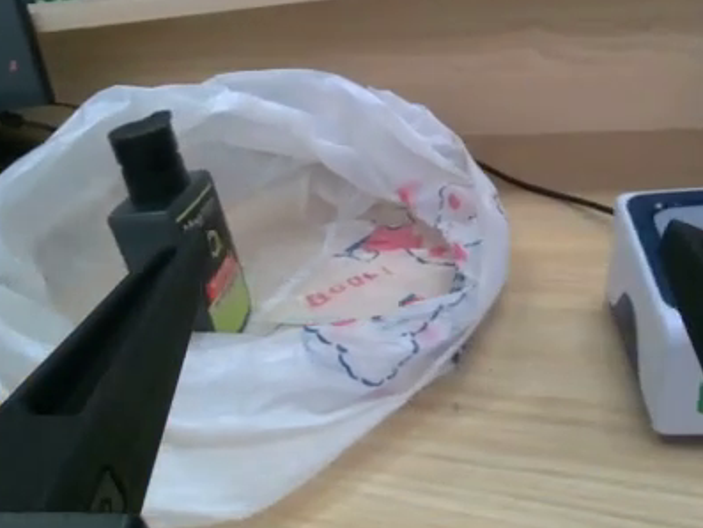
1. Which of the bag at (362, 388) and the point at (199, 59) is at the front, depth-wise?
bag at (362, 388)
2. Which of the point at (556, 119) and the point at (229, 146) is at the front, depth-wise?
point at (229, 146)
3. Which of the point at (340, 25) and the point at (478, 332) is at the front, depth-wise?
point at (478, 332)
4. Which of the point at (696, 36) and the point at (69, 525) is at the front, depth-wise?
point at (69, 525)
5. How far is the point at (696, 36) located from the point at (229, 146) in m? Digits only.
0.424
